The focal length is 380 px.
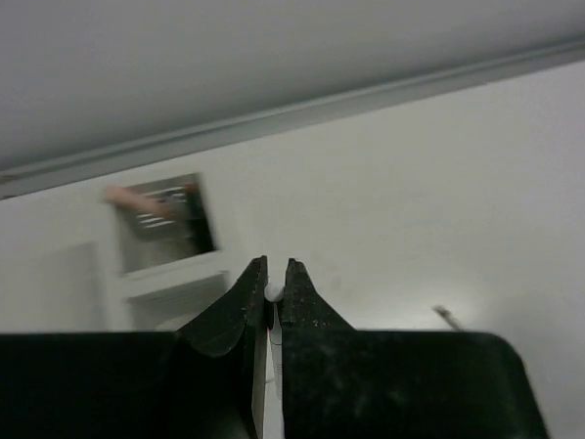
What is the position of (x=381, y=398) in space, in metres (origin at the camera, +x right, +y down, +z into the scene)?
(0.007, 0.015, 0.031)

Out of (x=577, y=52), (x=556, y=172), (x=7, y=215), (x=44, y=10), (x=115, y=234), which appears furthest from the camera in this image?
(x=577, y=52)

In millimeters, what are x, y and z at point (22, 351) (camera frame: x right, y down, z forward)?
(-24, 12, 34)

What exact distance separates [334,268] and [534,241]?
0.266m

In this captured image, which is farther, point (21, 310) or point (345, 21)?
point (345, 21)

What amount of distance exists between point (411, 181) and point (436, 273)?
0.413 ft

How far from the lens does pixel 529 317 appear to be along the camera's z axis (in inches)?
17.25

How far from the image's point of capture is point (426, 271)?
45.1 cm

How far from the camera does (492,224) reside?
0.486m

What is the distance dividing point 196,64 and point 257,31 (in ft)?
0.269

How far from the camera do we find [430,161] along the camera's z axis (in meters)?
0.518

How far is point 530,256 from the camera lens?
0.472m

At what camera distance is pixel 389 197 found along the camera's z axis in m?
0.488

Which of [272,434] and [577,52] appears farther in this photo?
[577,52]

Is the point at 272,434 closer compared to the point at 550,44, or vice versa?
the point at 272,434

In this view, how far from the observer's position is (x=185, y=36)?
41.9 cm

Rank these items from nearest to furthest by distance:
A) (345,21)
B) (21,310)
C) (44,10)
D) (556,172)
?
1. (44,10)
2. (21,310)
3. (345,21)
4. (556,172)

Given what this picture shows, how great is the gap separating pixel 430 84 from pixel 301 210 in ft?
0.993

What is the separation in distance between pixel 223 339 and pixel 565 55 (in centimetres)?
80.7

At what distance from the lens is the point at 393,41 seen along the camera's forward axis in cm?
53.5

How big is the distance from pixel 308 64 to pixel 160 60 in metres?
0.192

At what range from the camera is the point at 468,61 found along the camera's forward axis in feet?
2.057

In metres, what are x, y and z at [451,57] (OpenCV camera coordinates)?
(0.256, -0.262, 0.609)
